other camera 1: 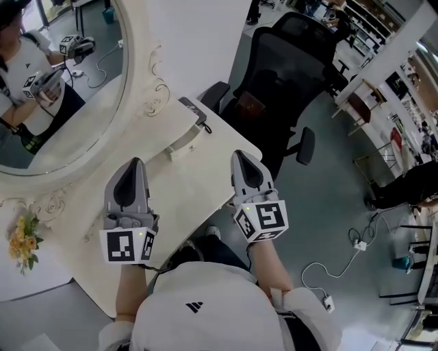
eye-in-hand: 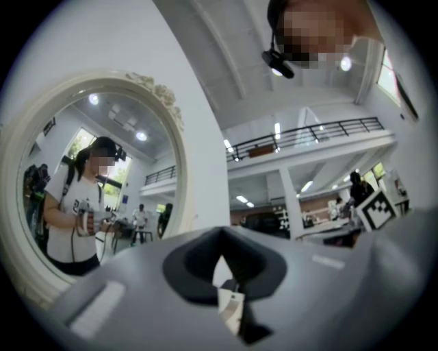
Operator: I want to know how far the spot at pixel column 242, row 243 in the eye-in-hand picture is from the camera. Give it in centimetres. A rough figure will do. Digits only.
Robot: 8
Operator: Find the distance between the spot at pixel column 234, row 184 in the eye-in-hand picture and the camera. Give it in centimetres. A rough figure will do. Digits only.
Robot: 363
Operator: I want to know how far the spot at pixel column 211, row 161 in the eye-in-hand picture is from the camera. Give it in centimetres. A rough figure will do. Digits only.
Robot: 68
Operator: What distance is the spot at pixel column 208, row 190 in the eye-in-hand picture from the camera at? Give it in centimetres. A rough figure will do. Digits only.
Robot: 57
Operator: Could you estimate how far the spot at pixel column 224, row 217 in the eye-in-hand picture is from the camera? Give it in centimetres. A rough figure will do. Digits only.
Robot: 70
